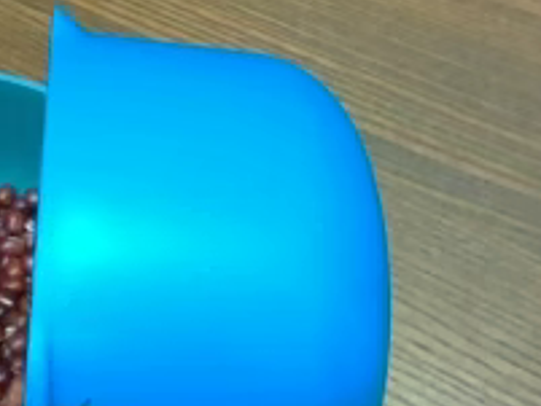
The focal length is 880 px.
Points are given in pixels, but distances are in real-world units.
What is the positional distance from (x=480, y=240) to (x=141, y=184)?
26.6 centimetres

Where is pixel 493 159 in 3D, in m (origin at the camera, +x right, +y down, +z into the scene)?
(0.083, -0.017, 0.368)

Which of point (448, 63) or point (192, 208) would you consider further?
point (448, 63)

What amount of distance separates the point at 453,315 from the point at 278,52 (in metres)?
0.126

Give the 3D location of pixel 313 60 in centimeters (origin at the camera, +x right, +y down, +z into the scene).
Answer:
(1.7, -6.0, 38.0)

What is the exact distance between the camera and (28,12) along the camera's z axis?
379mm

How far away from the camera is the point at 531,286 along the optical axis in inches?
13.66

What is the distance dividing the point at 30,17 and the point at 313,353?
12.22 inches

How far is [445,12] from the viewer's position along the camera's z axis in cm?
39.5

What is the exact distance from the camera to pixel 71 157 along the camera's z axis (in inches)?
3.98

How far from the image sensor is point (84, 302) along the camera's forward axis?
0.315ft

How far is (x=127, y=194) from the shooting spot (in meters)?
0.101

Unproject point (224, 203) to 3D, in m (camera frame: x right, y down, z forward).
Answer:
(-0.006, 0.000, 0.105)

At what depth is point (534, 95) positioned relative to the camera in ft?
1.253

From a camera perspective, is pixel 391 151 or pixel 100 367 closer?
pixel 100 367

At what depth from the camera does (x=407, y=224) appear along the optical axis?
1.156 ft

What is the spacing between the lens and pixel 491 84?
382 millimetres

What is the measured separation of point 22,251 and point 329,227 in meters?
0.179

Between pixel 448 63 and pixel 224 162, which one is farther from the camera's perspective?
pixel 448 63

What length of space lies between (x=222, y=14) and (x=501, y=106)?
0.118m

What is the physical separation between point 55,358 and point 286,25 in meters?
0.308
